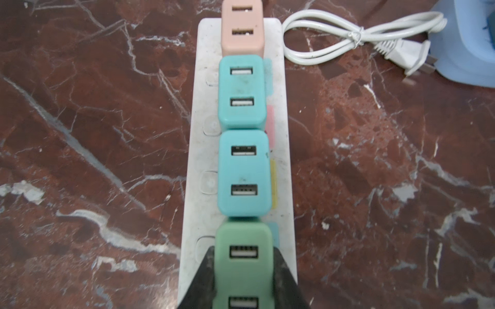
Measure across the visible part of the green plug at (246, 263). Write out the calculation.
Physical span ~ 2.6 cm
Opposite edges: (213, 263), (273, 263)
Span in the image = 273 - 213 = 60 px
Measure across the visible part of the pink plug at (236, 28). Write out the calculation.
Physical span ~ 2.5 cm
Opposite edges: (221, 28), (263, 28)
Span in the image = 263 - 221 = 42 px
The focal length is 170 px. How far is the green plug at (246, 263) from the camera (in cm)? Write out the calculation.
Depth = focal length * physical span / span in the image = 170 * 2.6 / 60 = 7.4 cm
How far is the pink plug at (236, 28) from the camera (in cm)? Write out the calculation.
Depth = focal length * physical span / span in the image = 170 * 2.5 / 42 = 10.1 cm
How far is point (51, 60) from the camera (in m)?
0.191
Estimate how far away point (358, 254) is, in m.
0.144
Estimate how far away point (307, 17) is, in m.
0.195
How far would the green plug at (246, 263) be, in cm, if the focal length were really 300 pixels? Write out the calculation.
Depth = focal length * physical span / span in the image = 300 * 2.6 / 60 = 13.0 cm
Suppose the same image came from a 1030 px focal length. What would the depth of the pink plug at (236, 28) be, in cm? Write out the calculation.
Depth = focal length * physical span / span in the image = 1030 * 2.5 / 42 = 61.3 cm
